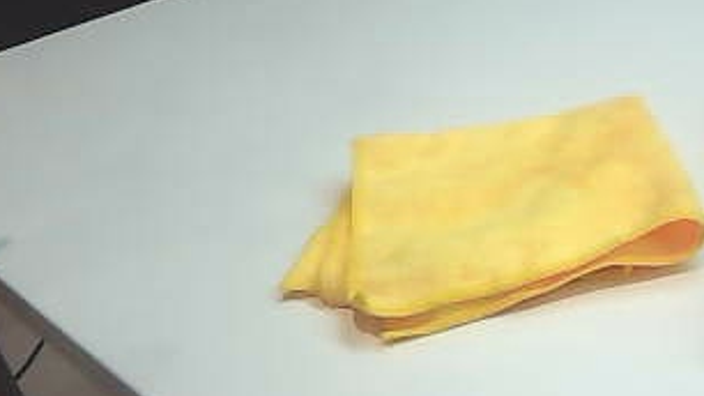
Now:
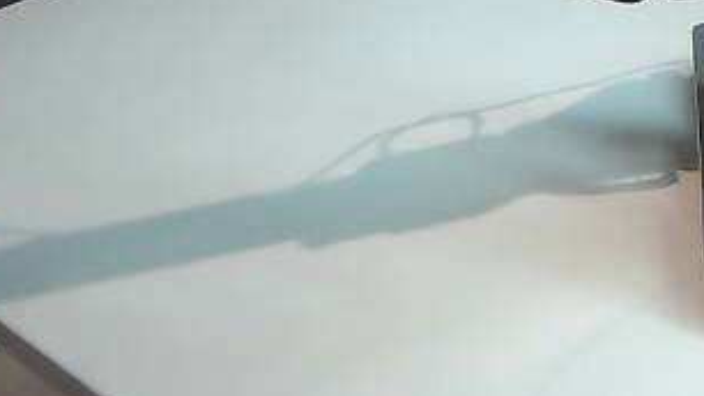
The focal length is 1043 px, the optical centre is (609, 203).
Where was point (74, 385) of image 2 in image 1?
out of view
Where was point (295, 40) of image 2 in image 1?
[361, 72]
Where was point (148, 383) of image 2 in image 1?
out of view
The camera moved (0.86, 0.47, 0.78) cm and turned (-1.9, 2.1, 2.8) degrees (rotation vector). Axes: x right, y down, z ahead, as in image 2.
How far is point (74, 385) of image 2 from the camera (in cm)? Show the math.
Match in image 1: out of view, so can't triangulate
Depth by eye ≈ 39.8 cm
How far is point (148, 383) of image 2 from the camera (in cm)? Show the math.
Match in image 1: out of view, so can't triangulate
Depth by eye ≈ 38.2 cm
